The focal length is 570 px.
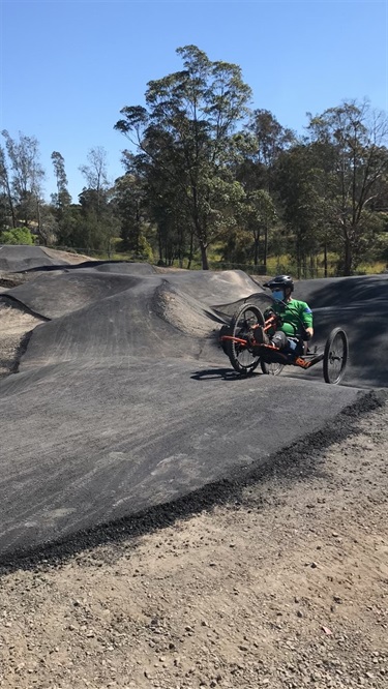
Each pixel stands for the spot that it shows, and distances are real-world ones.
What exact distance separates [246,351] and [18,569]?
17.8 ft

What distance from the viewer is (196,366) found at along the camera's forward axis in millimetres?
8211

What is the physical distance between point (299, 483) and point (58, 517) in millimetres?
1970

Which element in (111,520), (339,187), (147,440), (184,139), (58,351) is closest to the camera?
(111,520)

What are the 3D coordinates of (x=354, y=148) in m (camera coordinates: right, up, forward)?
(9.41, 11.51, 33.19)

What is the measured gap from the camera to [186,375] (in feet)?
25.1

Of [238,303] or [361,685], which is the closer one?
[361,685]

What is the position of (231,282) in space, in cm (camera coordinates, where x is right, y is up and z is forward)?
(128, 211, 1939)

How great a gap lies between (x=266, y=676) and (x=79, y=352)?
30.0 ft

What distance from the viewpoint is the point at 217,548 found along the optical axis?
3.71m

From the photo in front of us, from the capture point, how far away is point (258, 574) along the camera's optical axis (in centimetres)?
343

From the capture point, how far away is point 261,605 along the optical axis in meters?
3.16

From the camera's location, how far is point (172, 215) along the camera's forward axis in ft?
102

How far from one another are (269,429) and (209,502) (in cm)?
146

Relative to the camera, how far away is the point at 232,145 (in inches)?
1162

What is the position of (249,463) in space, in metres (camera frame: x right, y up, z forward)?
(0.49, -1.04, 4.93)

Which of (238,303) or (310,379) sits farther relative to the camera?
(238,303)

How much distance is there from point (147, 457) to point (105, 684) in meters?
2.36

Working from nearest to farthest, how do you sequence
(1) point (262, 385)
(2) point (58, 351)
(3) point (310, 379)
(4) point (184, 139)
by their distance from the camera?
(1) point (262, 385), (3) point (310, 379), (2) point (58, 351), (4) point (184, 139)

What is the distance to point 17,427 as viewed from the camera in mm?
6145

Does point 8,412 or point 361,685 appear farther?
point 8,412

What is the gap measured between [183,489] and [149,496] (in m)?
0.28

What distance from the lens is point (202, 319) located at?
14211mm
